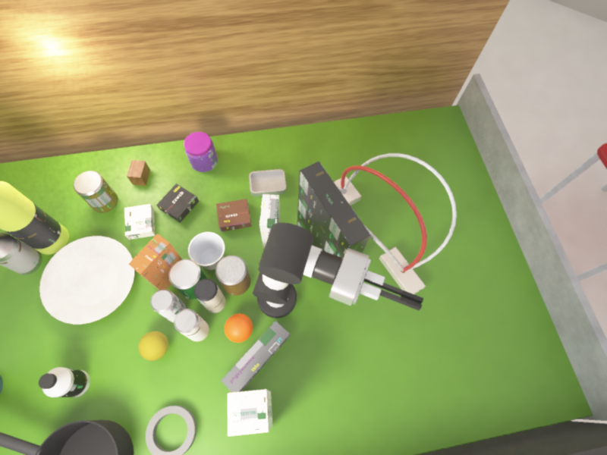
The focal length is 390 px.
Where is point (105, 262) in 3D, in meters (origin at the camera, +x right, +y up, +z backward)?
(-0.526, -0.092, -1.040)

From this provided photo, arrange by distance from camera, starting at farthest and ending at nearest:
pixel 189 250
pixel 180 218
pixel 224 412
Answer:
pixel 180 218 > pixel 189 250 > pixel 224 412

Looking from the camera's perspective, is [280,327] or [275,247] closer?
[275,247]

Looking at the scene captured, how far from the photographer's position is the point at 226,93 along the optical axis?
1.138 meters

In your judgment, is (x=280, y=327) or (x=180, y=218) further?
(x=180, y=218)

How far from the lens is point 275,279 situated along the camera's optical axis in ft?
2.276

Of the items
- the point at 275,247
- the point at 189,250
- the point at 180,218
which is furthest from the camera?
the point at 180,218

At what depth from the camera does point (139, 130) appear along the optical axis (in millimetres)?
1213

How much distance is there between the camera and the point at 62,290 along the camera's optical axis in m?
1.004

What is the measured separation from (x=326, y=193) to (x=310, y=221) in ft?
0.490

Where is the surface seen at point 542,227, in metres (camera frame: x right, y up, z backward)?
(0.611, -0.001, -1.001)

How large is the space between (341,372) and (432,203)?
1.794ft

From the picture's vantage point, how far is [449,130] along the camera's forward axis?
1.259 m

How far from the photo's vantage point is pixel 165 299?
87.5 centimetres

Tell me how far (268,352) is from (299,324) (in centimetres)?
10.9

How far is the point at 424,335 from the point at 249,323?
1.450 ft

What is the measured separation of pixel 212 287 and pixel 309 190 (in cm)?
31.1

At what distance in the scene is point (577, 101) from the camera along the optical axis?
2175 mm

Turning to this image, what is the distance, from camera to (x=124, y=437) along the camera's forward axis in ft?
2.788

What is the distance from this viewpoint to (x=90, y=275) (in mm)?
1023

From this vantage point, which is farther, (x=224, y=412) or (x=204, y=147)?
(x=204, y=147)

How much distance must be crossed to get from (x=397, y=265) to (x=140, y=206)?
2.324 ft

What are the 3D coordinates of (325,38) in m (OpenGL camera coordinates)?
(0.058, 0.495, -1.025)
